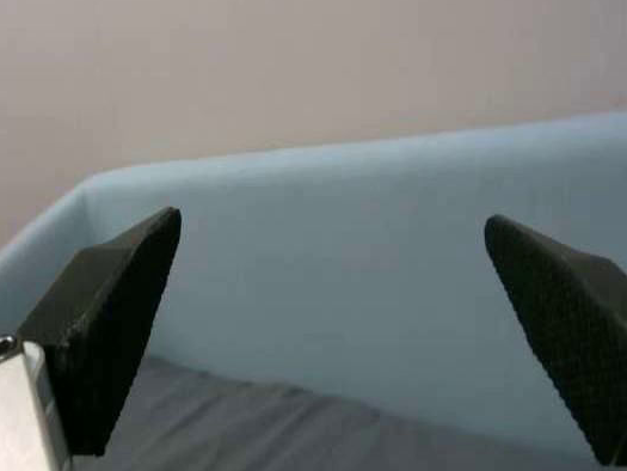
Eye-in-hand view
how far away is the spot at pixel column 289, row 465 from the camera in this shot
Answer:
56.9 centimetres.
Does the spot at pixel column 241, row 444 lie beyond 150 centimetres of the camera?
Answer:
No.
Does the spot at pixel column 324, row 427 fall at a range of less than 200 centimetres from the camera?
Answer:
Yes.
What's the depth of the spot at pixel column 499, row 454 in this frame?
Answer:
56.6 centimetres.
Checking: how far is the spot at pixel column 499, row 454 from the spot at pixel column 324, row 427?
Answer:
26.2 centimetres.
